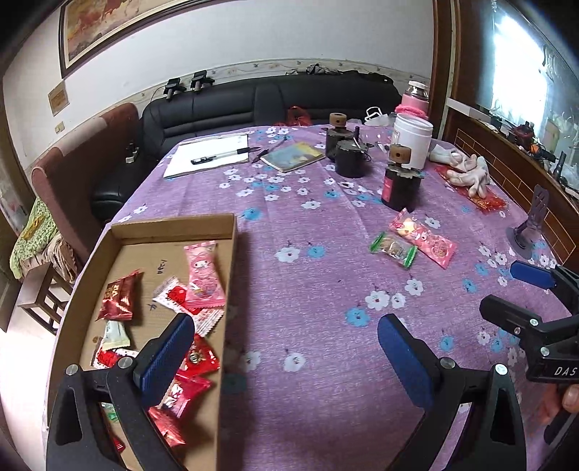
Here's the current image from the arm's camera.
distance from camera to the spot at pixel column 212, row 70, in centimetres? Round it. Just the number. 112
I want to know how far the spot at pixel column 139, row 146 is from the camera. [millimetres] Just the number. 1195
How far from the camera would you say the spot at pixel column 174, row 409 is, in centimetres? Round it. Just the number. 13
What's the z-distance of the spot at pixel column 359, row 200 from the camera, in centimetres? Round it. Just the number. 32
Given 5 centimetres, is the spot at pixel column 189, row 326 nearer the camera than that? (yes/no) no
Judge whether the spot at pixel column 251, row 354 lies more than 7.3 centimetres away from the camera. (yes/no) yes
